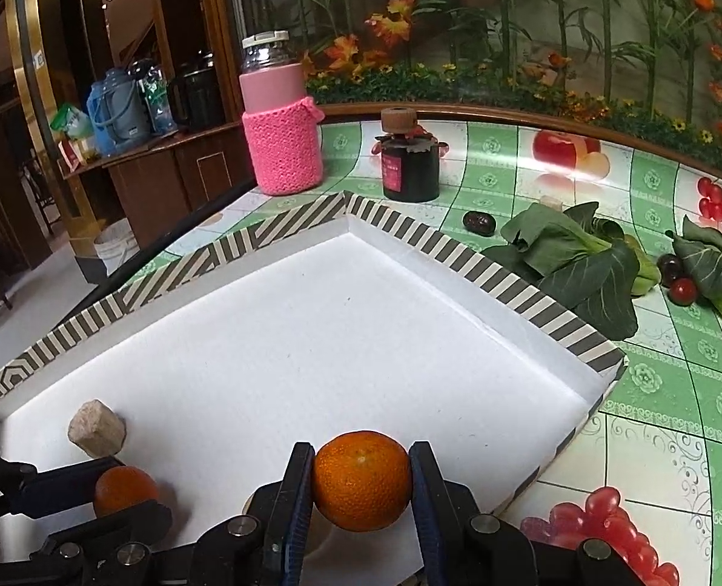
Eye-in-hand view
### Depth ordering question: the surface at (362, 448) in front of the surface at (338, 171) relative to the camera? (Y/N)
Y

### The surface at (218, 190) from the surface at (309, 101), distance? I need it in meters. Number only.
1.077

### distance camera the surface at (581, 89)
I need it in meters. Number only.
0.854

